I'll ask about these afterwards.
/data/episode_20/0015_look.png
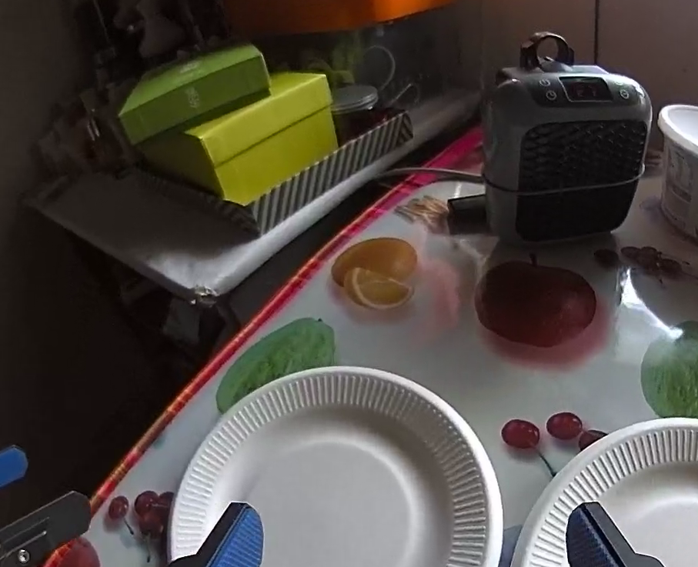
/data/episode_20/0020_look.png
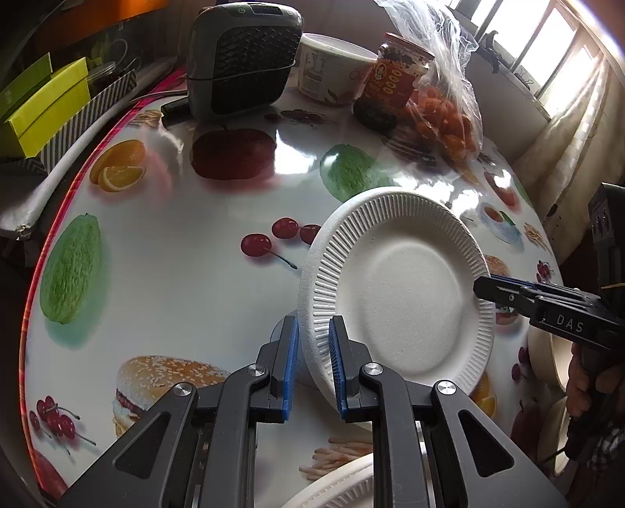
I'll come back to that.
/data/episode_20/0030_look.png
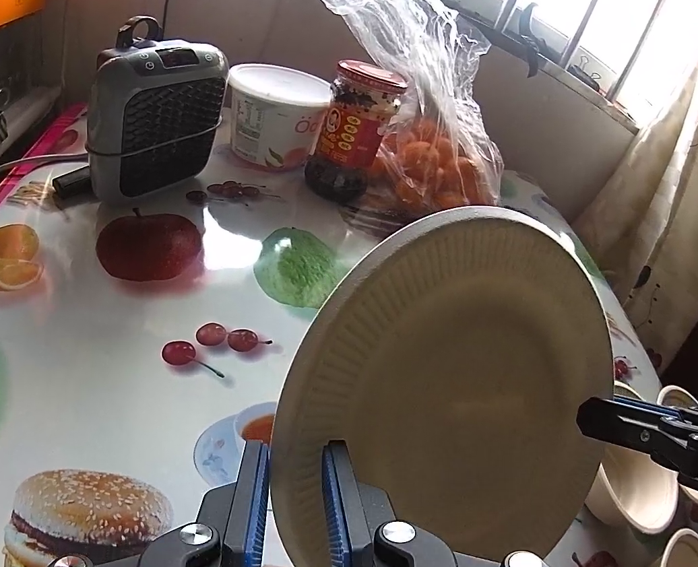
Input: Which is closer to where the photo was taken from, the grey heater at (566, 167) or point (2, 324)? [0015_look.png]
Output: The grey heater at (566, 167).
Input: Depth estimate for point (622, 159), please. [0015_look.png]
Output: 27.4 cm.
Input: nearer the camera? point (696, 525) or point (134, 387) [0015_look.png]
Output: Point (696, 525).
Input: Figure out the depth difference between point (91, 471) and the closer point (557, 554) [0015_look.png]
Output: 83.7 cm.
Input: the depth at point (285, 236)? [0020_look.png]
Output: 16.9 cm.
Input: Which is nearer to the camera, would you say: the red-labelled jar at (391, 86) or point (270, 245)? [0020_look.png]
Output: Point (270, 245).
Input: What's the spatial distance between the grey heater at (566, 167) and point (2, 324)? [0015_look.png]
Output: 102.8 cm.
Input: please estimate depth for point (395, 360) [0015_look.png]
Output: 28.8 cm.
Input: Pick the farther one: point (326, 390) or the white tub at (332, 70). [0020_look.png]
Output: The white tub at (332, 70).
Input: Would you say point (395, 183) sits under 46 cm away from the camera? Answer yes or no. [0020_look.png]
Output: Yes.
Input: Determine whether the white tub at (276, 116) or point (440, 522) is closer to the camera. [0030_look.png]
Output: Point (440, 522).
